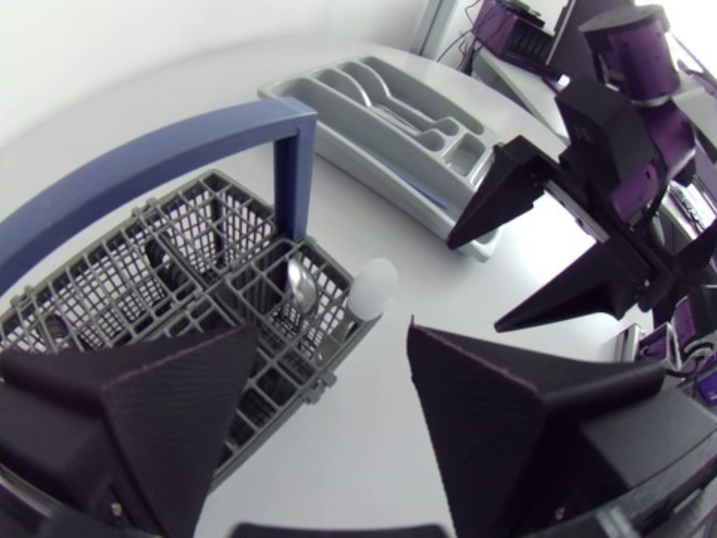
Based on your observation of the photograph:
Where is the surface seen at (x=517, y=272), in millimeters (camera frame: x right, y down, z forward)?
(206, 8, 404)

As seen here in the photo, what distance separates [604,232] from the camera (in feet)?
0.54

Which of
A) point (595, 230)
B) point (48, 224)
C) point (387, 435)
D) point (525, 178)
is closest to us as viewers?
point (48, 224)

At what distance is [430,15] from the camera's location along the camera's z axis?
691 mm

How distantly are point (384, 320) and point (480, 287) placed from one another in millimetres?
130

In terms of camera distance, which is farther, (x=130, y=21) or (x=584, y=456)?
(x=130, y=21)

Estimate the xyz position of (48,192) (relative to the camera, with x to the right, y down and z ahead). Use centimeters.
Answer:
(-8.0, -1.8, 5.9)

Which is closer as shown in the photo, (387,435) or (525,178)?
(525,178)

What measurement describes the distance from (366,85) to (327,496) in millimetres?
573

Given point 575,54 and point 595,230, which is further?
point 575,54

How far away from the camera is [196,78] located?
0.47 meters

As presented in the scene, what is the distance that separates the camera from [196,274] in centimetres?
16.5

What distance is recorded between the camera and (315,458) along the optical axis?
0.24m

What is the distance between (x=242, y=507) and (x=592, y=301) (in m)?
0.27

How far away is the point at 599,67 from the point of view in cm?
16.6

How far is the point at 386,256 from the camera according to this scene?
362mm

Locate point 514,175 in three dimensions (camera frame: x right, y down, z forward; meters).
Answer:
(0.108, -0.062, 0.208)

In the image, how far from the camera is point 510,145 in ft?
0.72

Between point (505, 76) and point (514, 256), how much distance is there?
85.2cm

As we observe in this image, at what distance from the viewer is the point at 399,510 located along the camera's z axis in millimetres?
226

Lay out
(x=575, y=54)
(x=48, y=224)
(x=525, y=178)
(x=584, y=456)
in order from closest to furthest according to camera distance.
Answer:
1. (x=584, y=456)
2. (x=48, y=224)
3. (x=525, y=178)
4. (x=575, y=54)

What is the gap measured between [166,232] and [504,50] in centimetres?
131.0

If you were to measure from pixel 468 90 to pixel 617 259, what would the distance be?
0.73 meters
